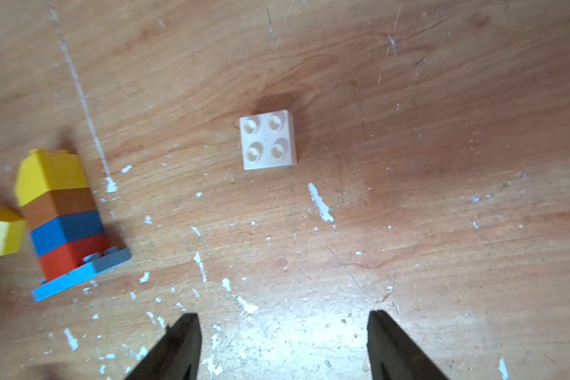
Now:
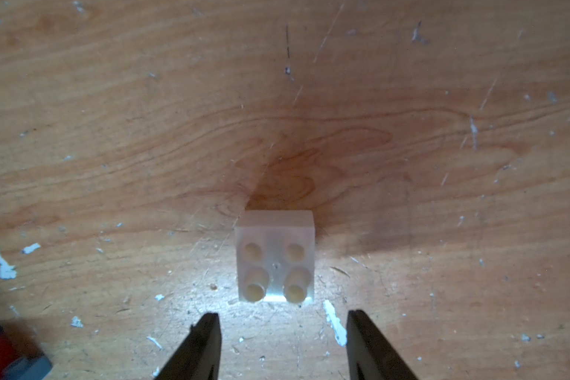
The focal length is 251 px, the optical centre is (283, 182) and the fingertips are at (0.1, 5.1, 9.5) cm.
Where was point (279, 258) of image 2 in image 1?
[267, 134]
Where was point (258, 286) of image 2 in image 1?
[254, 155]
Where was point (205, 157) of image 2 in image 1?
[226, 92]
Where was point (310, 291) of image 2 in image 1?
[289, 156]
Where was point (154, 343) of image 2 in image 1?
[195, 232]
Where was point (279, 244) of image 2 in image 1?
[266, 124]
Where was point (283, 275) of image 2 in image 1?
[270, 146]
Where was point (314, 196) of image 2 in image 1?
[293, 106]
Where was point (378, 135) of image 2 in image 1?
[329, 58]
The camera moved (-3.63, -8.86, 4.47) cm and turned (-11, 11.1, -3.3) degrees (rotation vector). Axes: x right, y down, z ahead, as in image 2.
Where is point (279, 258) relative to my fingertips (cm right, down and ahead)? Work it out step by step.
Match in image 1: (267, 134)
Lens distortion: small
With the camera's turn undone = (267, 134) rotated by (11, -11.1, 3.3) degrees = (219, 76)
Disparity in y = 76 - 258 = -182 px
Pixels from centre = 76 - 182 = -106 px
Depth = (focal length × move down - pixels from centre × move ahead) / disparity = (251 × (-8.86) - (-106) × 4.47) / (-182) = (-2223.86 - (-473.82)) / (-182) = -1750.04 / (-182) = 9.6 cm
Right of the camera ≈ -0.1 cm
Down from the camera ≈ 2.7 cm
Offset = (right, down, depth) - fingertips = (-0.1, 2.7, 9.6) - (0.1, 5.1, 9.5) = (-0.2, -2.4, 0.1) cm
Between the fingers? no
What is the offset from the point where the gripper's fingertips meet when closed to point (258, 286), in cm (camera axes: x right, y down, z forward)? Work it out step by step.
Match in image 1: (254, 155)
Lens distortion: small
With the camera's turn undone = (254, 155) rotated by (11, -11.1, 3.3) degrees = (204, 99)
Disparity in y = 99 - 286 = -187 px
Pixels from centre = 99 - 182 = -83 px
Depth = (focal length × move down - pixels from centre × move ahead) / disparity = (251 × (-8.86) - (-83) × 4.47) / (-187) = (-2223.86 - (-371.01)) / (-187) = -1852.85 / (-187) = 9.9 cm
Right of the camera ≈ -1.0 cm
Down from the camera ≈ 3.8 cm
Offset = (right, down, depth) - fingertips = (-1.0, 3.8, 9.9) - (0.1, 5.1, 9.5) = (-1.1, -1.3, 0.4) cm
Between the fingers? maybe
